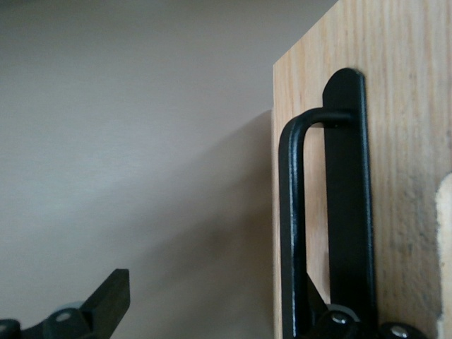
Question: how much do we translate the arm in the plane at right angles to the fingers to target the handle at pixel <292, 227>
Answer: Shift it 0.04 m right and 0.04 m up.

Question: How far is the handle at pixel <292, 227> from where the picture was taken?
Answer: 0.11 m from the camera.

